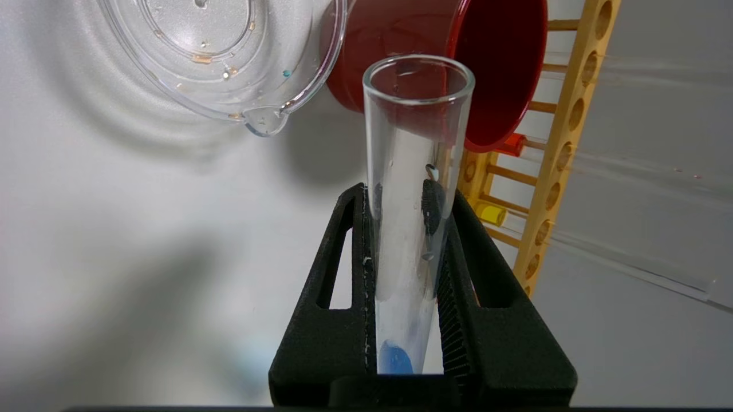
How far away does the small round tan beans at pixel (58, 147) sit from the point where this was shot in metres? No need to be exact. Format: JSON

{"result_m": null}

Calculate the distance from the point at (663, 110) to the point at (236, 190). Measure in metres. No need to be exact. Format: JSON

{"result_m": 0.43}

Any container in view? Format: JSON

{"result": true}

Give a pixel on the red cup, and its distance along the optical axis in metres. Format: JSON

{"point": [499, 72], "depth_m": 0.19}

